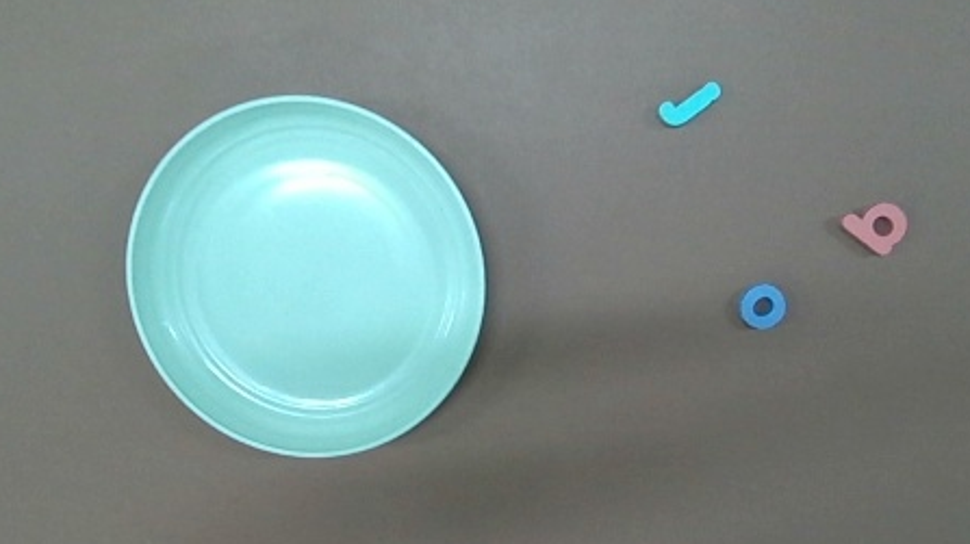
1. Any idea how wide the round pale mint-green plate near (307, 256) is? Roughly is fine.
That'd be about 8 inches.
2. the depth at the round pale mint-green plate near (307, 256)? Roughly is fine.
19 inches from the camera.
